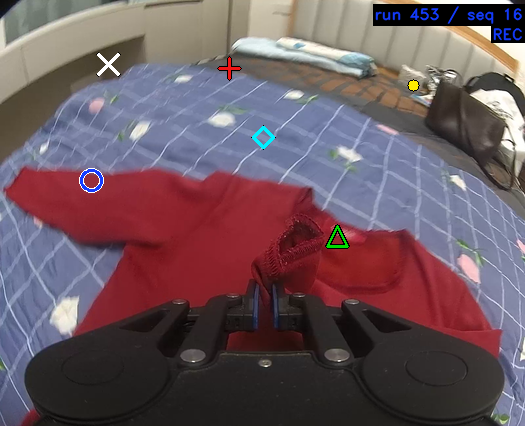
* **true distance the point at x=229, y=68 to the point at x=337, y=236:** 86 cm
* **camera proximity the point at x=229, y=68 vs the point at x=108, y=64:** the point at x=229, y=68
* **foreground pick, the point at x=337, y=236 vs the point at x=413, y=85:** the point at x=337, y=236
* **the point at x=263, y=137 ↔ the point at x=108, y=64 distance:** 163 cm
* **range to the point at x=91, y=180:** 32 cm
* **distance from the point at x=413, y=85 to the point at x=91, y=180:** 145 cm
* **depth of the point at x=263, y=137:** 42 cm
